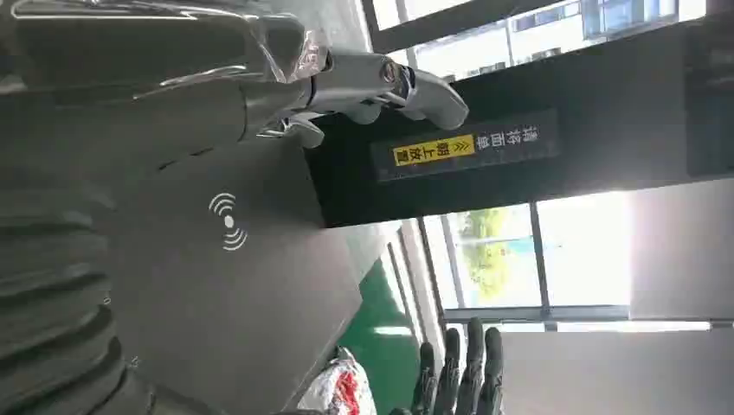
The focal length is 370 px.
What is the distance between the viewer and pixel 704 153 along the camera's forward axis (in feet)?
1.081

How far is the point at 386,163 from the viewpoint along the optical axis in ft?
1.473

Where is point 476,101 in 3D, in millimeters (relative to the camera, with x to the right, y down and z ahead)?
(109, -114, 390)

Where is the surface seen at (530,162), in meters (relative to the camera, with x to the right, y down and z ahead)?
(0.163, -0.049, 0.385)

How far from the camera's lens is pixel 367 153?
1.493 feet

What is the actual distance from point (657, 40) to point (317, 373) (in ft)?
1.596

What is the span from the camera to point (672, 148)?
0.337 meters

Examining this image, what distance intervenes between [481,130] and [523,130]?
0.136ft

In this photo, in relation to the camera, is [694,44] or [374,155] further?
[374,155]

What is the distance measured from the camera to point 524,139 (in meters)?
0.381

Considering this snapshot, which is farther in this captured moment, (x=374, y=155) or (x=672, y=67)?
(x=374, y=155)

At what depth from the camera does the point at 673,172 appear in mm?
341

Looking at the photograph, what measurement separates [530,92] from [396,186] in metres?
0.177

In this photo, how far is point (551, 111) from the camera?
14.38 inches

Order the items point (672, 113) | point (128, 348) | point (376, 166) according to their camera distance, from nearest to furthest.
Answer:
1. point (128, 348)
2. point (672, 113)
3. point (376, 166)

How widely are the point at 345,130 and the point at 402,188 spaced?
101 millimetres

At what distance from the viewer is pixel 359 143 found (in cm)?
45.6
